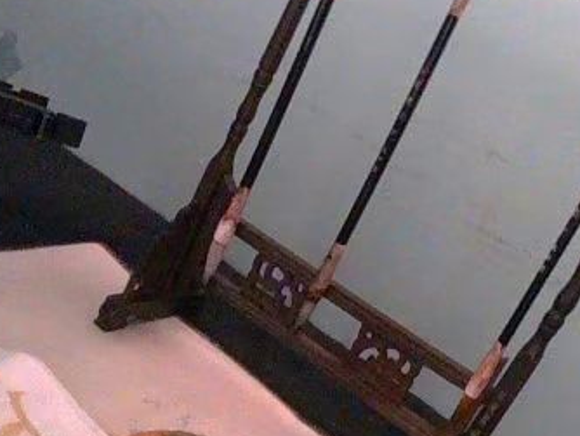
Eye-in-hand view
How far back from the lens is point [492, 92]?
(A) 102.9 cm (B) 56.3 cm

B

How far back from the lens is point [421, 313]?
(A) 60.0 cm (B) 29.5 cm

A

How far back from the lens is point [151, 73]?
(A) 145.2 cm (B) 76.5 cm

B

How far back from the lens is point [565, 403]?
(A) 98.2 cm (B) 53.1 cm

B

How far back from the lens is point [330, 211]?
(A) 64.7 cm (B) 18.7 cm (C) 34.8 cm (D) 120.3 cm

A

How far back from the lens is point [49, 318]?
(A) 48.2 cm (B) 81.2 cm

A

